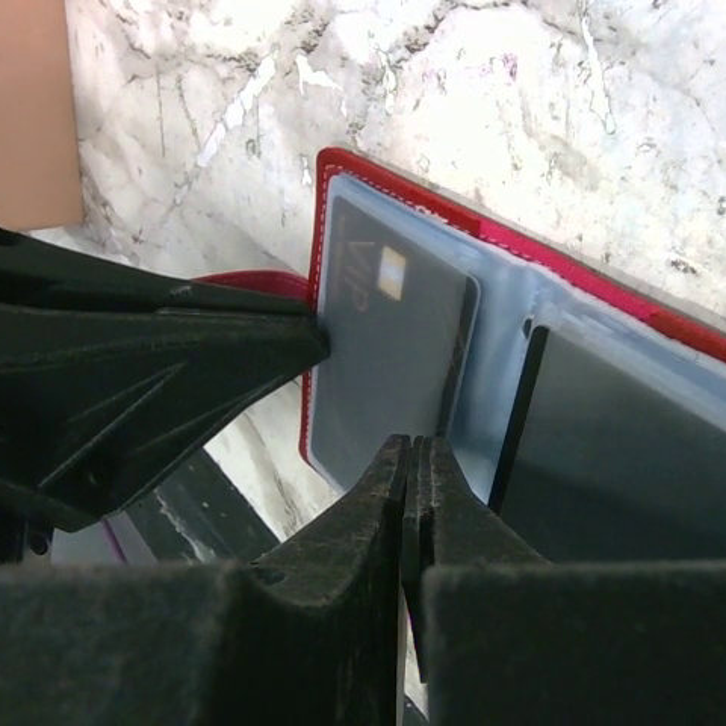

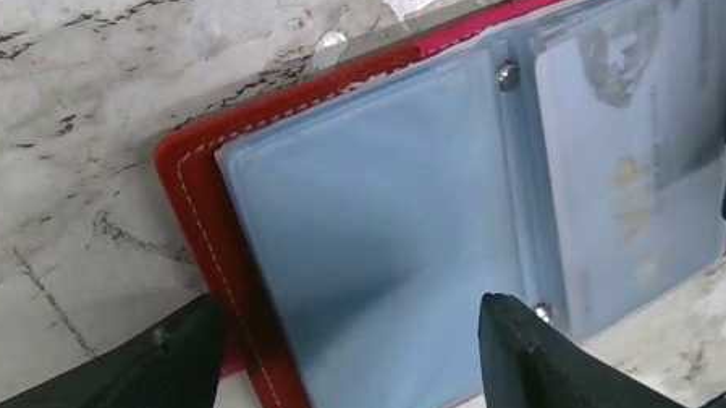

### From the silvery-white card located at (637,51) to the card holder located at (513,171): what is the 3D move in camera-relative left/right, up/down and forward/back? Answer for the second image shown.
left by 2.8 cm / down by 2.7 cm / forward by 0.5 cm

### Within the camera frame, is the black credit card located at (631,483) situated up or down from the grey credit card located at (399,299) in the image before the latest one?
down

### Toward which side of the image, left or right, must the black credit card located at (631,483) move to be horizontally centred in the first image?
left

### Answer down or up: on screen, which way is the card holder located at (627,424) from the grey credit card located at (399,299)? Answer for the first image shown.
down

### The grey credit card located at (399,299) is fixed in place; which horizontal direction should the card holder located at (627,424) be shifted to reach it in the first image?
left

